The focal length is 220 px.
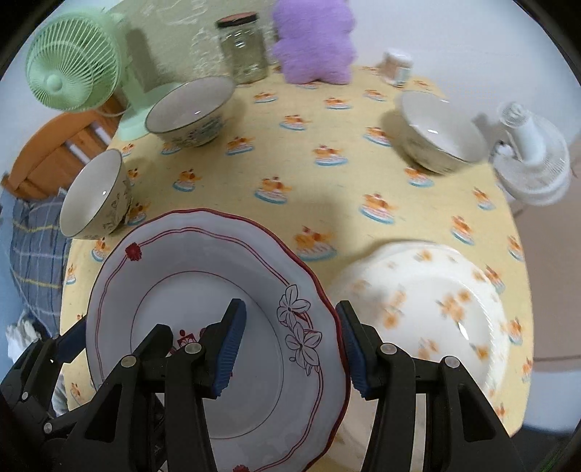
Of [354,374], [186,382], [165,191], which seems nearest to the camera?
[186,382]

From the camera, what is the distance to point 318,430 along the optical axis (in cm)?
7.5

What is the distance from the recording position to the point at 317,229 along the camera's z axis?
223 mm

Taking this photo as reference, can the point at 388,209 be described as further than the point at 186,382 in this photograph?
Yes

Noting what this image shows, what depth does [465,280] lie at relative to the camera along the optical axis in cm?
15.3

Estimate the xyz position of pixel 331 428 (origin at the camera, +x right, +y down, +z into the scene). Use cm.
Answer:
(1.8, 7.7, 7.2)

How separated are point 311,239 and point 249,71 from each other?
0.330m

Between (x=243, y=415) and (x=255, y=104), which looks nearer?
(x=243, y=415)

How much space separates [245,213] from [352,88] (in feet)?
0.978

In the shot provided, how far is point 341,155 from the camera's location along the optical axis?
25.3cm

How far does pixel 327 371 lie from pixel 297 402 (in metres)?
0.024

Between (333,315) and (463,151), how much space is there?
11.34 inches

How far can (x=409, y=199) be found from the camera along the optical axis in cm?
22.9

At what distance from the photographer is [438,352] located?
0.518ft

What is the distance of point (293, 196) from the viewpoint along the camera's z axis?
0.237 meters

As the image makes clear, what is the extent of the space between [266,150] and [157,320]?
227 millimetres

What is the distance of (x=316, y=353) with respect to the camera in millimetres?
94

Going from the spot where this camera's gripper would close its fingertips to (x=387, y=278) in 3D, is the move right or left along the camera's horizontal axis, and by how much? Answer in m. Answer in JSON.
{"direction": "right", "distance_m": 0.076}

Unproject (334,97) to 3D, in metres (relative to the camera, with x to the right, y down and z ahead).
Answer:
(0.075, -0.245, 0.297)

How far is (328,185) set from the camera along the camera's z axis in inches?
9.44

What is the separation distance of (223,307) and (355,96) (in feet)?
1.201

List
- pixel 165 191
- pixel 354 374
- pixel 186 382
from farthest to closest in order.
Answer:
1. pixel 165 191
2. pixel 354 374
3. pixel 186 382

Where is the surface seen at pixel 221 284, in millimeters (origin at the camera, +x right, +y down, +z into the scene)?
(-40, 21, 128)

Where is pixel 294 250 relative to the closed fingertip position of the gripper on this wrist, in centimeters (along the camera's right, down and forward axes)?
(0.4, -3.5, 8.8)

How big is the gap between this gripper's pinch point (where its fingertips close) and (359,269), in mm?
69

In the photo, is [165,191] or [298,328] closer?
[298,328]

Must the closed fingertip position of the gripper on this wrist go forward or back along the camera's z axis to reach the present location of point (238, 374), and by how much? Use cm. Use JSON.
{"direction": "back", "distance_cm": 2.1}
